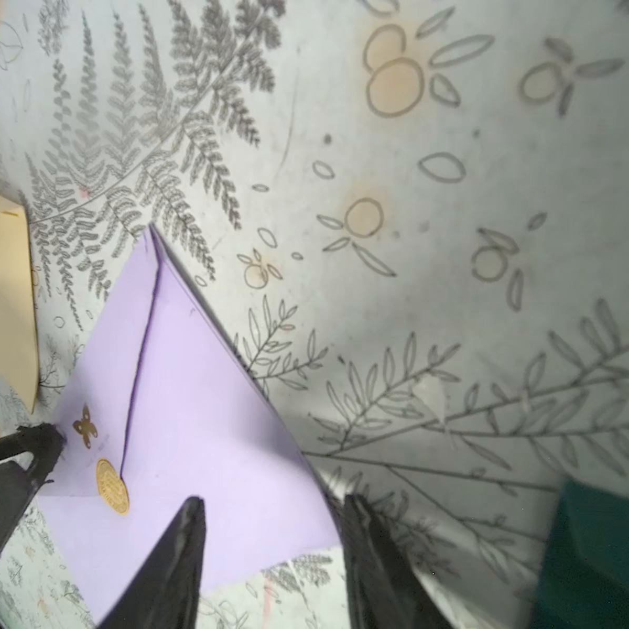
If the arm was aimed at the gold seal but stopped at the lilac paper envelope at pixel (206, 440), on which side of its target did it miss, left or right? right
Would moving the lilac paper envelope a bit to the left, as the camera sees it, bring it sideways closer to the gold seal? yes
